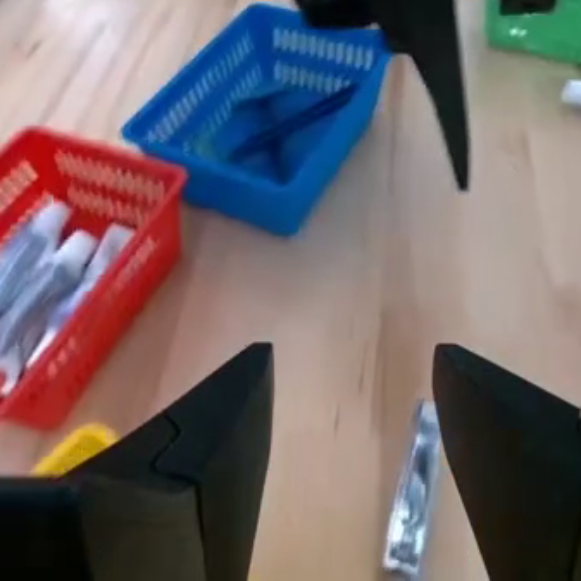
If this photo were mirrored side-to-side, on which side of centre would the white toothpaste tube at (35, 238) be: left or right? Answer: right
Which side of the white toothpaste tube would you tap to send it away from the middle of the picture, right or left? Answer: right
